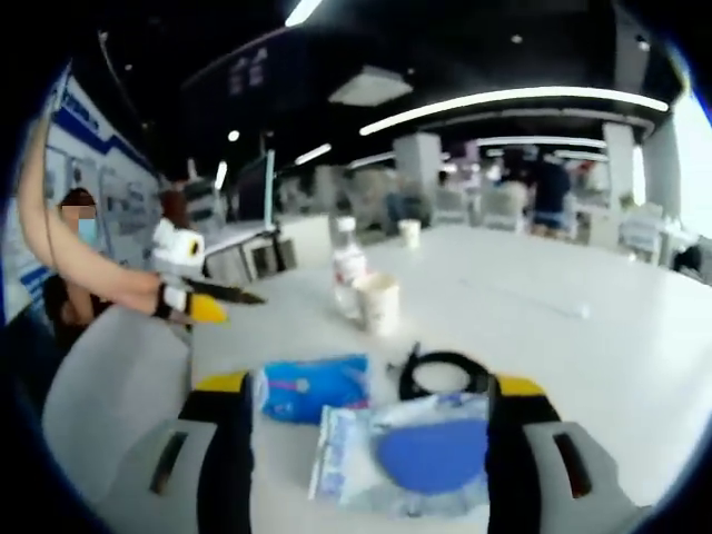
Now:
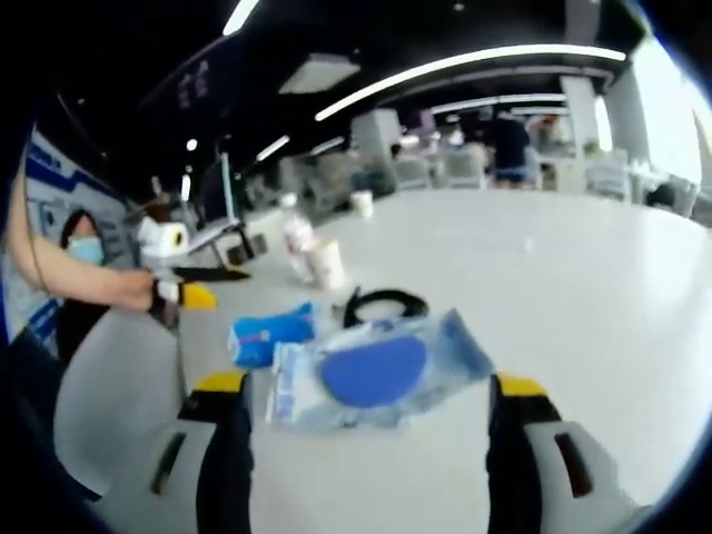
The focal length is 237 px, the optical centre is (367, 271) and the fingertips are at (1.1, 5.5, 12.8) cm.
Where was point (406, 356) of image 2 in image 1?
[474, 438]
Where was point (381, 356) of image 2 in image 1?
[447, 436]
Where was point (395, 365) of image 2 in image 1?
[462, 448]
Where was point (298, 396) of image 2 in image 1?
[349, 475]
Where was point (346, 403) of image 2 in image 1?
[406, 488]
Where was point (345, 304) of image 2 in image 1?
[402, 364]
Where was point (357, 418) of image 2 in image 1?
[421, 508]
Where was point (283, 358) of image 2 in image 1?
[331, 428]
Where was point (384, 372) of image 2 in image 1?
[453, 457]
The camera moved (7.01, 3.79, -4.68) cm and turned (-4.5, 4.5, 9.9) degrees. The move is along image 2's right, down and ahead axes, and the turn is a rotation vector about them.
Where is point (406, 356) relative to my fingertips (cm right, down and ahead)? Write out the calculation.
In image 1: (474, 438)
Lens distortion: too large to triangulate
Depth by eye ≈ 22.2 cm
Right of the camera ≈ 3.9 cm
Down from the camera ≈ 8.4 cm
From the fingertips = (right, down, depth) − fingertips = (3.9, 8.4, 22.2) − (1.1, 5.5, 12.8) = (2.8, 2.9, 9.4) cm
Between the fingers? no
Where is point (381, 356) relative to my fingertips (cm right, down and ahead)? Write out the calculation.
In image 1: (447, 436)
Lens distortion: too large to triangulate
Depth by eye ≈ 23.0 cm
Right of the camera ≈ 1.4 cm
Down from the camera ≈ 8.7 cm
From the fingertips = (right, down, depth) − fingertips = (1.4, 8.7, 23.0) − (1.1, 5.5, 12.8) = (0.3, 3.2, 10.2) cm
Between the fingers? no
